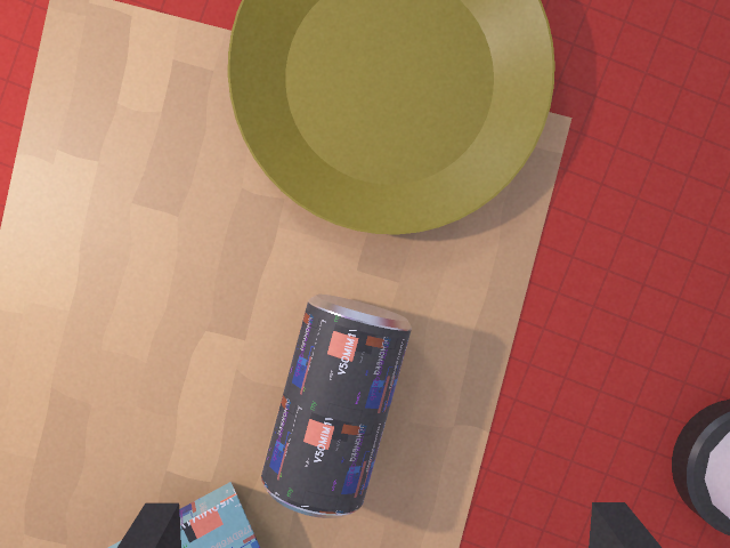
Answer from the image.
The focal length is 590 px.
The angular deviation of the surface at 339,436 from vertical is 80 degrees.
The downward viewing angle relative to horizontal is 87 degrees.
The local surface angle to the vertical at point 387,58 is 90 degrees.
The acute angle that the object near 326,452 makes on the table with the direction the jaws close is 75 degrees.
